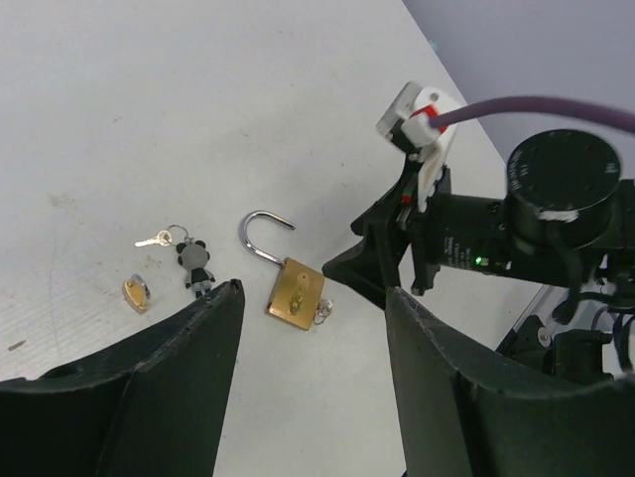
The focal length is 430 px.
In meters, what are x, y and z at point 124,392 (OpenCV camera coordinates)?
(-0.030, 0.024, 0.066)

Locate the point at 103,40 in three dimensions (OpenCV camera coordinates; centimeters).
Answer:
(-22.7, -21.0, 45.9)

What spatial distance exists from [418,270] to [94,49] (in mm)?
401

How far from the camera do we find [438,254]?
31.7cm

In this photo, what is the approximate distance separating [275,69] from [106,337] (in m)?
0.377

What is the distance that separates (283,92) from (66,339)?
370 mm

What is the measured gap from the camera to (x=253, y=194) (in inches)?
19.33

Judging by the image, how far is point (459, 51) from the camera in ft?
2.455

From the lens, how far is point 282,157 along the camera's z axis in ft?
1.717

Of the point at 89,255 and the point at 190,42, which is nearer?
the point at 89,255

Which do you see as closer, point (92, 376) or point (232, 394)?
point (92, 376)

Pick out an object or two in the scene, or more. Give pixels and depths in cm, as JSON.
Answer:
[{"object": "lock", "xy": [296, 291], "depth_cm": 46.6}]

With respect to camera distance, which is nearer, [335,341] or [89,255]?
[89,255]

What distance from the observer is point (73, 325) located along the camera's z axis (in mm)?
374

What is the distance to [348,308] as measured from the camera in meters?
0.509

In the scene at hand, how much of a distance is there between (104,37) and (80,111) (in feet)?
0.312

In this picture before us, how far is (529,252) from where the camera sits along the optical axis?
0.268 meters

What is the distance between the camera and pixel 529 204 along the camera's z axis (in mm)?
224
